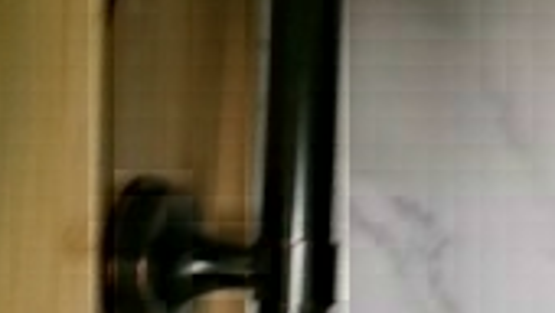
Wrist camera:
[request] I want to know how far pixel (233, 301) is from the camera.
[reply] ~0.38 metres
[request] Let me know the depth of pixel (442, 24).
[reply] ~0.37 metres
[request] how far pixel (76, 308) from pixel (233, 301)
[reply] ~0.12 metres
